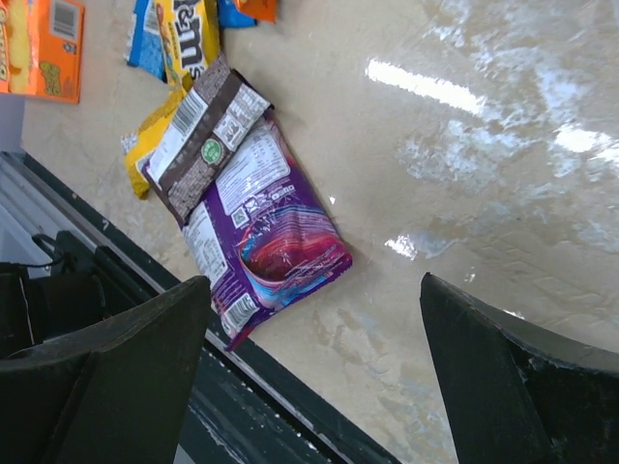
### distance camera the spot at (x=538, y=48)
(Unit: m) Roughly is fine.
0.19 meters.

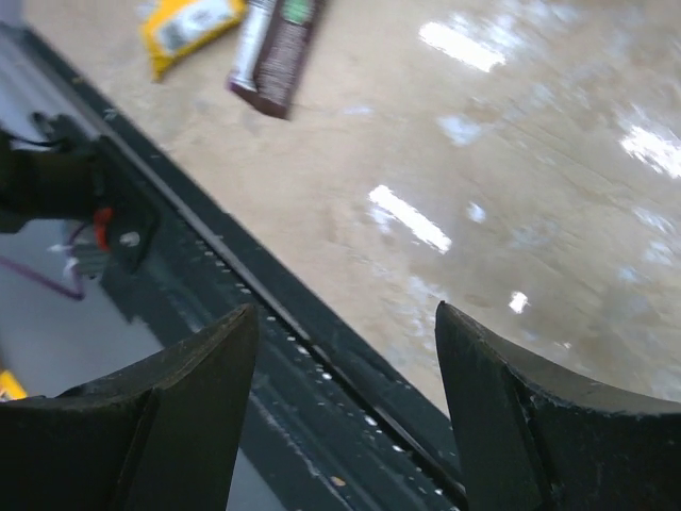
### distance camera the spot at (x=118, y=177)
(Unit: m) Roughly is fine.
0.39 meters.

